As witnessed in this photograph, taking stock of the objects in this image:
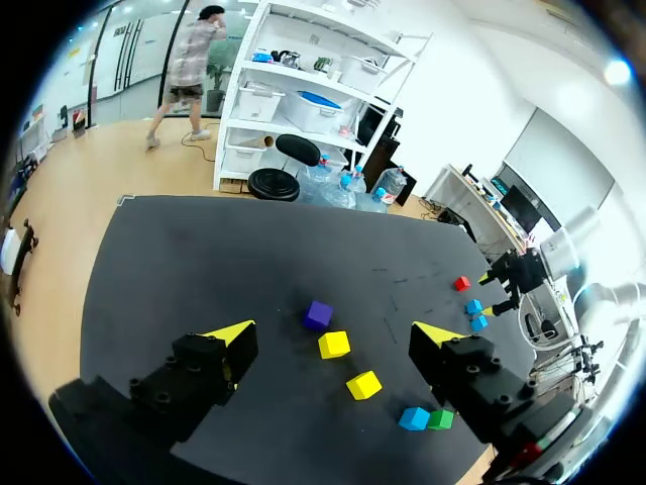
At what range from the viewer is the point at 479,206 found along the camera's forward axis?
8.159 feet

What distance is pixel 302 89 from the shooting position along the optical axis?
1349mm

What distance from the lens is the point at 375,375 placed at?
0.884 ft

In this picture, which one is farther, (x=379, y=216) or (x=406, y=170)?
(x=406, y=170)

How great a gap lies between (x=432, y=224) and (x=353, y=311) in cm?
52.3

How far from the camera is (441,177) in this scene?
2.436 meters

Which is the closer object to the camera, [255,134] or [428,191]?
[255,134]

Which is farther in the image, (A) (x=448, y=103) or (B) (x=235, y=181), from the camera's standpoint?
(A) (x=448, y=103)

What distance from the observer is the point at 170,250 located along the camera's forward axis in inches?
10.22

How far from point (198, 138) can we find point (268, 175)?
1.463 meters

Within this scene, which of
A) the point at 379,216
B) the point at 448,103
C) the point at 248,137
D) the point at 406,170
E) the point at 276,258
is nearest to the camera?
the point at 276,258

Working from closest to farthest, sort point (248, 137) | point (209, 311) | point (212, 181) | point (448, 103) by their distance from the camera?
point (209, 311) → point (248, 137) → point (212, 181) → point (448, 103)

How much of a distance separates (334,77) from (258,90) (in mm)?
518

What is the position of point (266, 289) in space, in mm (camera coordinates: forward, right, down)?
(297, -96, 62)

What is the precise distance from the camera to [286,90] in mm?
1313

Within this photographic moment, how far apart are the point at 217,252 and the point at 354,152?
5.312 ft

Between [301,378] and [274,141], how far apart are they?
1.507 m

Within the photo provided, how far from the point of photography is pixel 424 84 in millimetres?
1520

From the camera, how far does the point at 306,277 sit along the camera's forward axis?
0.342 meters

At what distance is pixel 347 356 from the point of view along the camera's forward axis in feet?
0.907

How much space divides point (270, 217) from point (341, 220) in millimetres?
167

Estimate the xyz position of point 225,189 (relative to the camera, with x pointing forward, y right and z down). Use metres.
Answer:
(1.434, -0.815, -0.438)

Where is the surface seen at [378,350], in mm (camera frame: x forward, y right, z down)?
(300, 71, 161)
